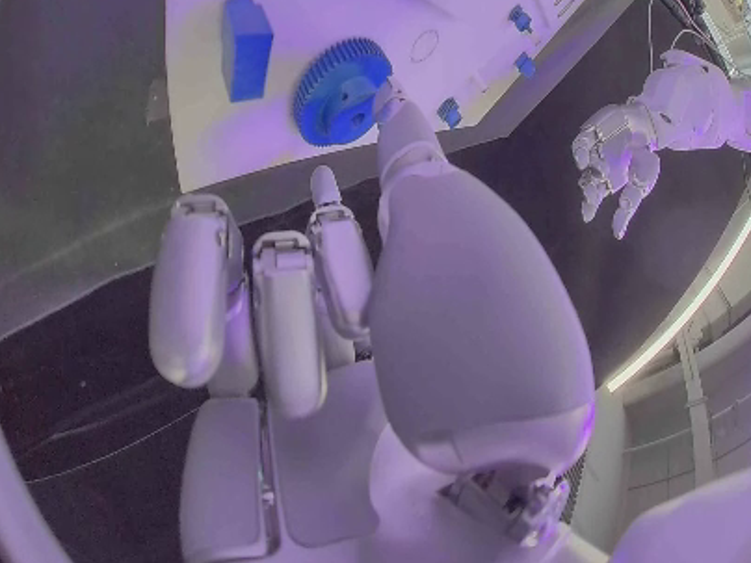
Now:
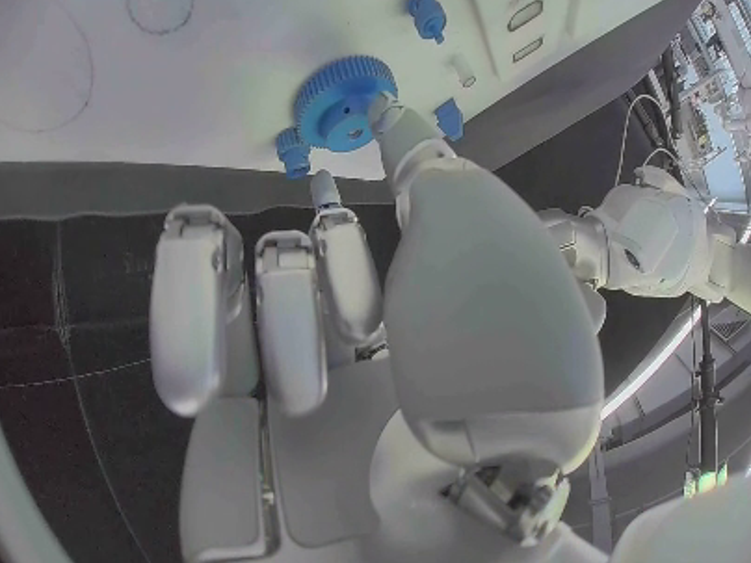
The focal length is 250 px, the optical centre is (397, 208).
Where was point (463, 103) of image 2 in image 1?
[530, 49]
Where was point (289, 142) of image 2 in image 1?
[450, 104]
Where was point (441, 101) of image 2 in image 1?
[520, 52]
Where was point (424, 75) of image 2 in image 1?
[513, 42]
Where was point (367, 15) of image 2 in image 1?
[494, 25]
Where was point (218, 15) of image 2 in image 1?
[441, 44]
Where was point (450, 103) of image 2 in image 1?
[524, 53]
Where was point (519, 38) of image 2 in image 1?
[561, 2]
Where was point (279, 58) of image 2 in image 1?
[457, 57]
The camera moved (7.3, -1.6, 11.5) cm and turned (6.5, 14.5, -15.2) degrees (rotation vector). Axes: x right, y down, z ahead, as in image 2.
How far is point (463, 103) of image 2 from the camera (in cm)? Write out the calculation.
Match in image 1: (530, 49)
Lens distortion: too large to triangulate
Depth by eye: about 21.2 cm
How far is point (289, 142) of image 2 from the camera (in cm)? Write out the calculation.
Match in image 1: (450, 104)
Lens distortion: too large to triangulate
Depth by eye: about 14.1 cm
